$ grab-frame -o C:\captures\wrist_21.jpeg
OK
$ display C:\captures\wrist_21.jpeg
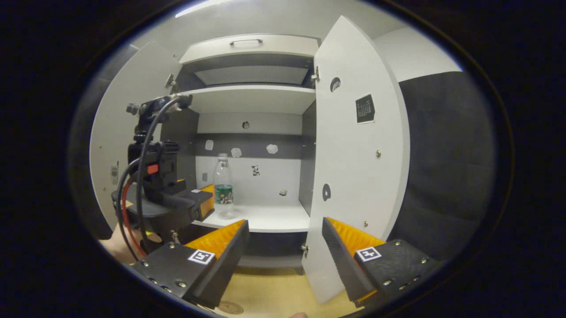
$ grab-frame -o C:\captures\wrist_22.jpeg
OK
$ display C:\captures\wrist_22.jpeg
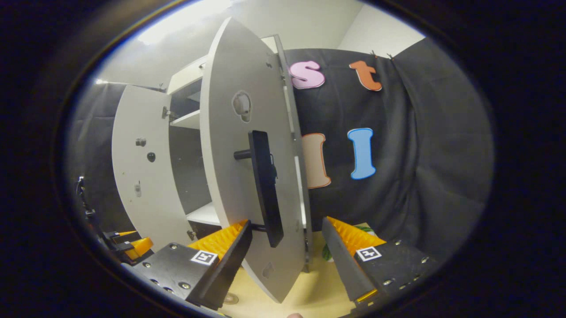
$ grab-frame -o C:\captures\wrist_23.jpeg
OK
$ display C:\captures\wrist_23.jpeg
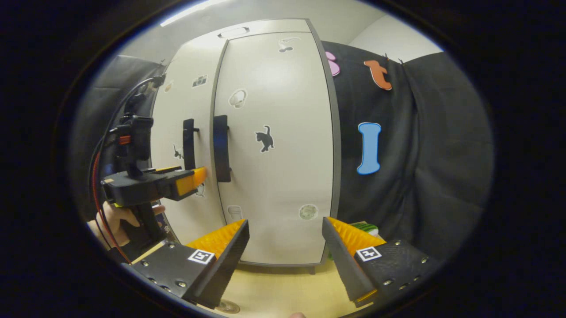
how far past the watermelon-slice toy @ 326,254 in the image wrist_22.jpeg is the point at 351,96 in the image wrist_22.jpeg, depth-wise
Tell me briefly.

The point at 351,96 in the image wrist_22.jpeg is farther by 103 mm.

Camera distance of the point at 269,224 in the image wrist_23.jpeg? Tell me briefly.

304 mm from the camera.

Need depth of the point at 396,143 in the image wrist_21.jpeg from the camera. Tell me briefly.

Around 110 mm.

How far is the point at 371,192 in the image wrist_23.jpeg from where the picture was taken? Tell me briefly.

The point at 371,192 in the image wrist_23.jpeg sits about 658 mm away.

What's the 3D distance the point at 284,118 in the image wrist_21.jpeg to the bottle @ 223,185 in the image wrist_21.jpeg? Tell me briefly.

Best guess: 421 mm.

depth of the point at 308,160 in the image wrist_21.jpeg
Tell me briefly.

Roughly 505 mm from the viewpoint.

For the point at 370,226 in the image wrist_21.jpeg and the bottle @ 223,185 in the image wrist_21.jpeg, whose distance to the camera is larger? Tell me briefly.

The bottle @ 223,185 in the image wrist_21.jpeg is further.

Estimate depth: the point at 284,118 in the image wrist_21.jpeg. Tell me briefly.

Estimated at 618 mm.

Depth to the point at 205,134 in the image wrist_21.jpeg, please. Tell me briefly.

573 mm from the camera.

